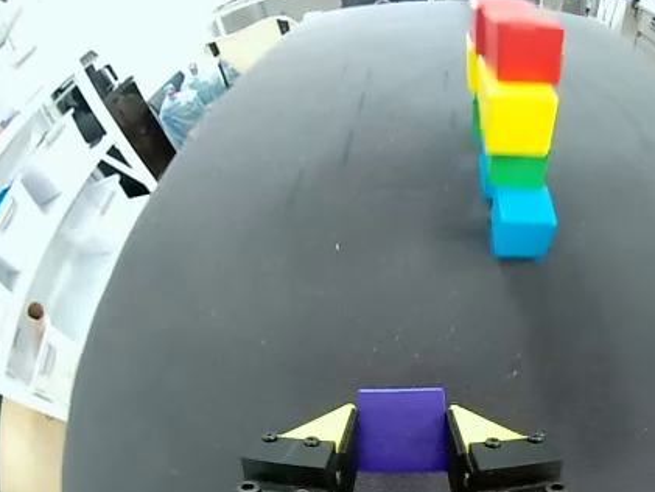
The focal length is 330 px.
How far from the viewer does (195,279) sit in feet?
0.73

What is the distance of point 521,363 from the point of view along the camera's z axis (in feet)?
0.42

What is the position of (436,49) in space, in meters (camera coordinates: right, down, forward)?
(0.124, -0.263, 0.357)

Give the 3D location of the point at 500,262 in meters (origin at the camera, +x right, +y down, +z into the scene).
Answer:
(0.094, 0.008, 0.162)

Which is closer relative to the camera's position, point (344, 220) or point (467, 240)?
point (467, 240)

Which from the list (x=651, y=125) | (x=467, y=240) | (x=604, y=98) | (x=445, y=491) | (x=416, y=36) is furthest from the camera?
(x=416, y=36)

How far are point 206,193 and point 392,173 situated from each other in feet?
0.54

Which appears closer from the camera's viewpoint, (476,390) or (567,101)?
(476,390)

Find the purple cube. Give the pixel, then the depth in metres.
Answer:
(403,433), 0.090 metres

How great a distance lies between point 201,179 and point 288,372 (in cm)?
21.3

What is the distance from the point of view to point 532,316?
13.9 cm

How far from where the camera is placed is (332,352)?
0.16 metres

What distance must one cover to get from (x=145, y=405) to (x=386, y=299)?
173 mm

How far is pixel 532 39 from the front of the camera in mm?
96

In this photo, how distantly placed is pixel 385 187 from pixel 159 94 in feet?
7.90

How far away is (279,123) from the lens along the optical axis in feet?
1.04

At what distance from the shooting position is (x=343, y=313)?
0.564ft

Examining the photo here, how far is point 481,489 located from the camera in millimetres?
54
